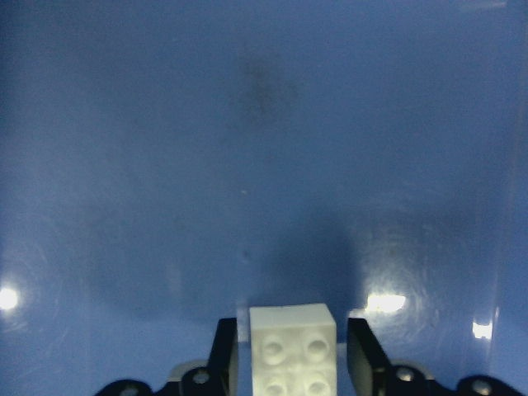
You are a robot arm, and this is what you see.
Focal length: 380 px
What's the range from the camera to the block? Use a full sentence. The camera sees the block at a depth of 14.9 centimeters.
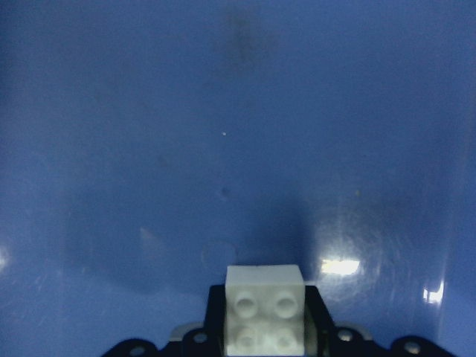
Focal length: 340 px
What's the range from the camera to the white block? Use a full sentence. The camera sees the white block at a depth of 14.1 centimeters.
